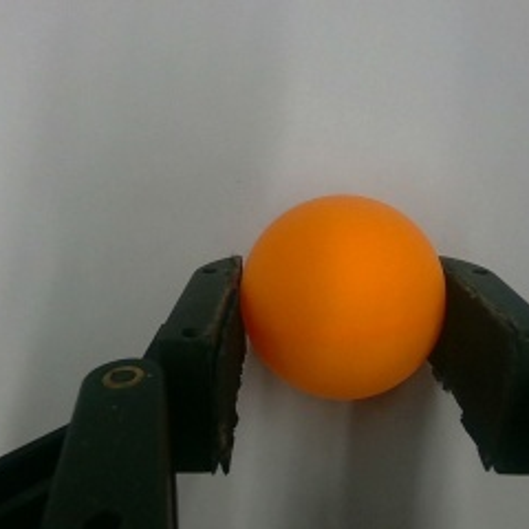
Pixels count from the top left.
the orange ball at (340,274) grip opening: 34 mm
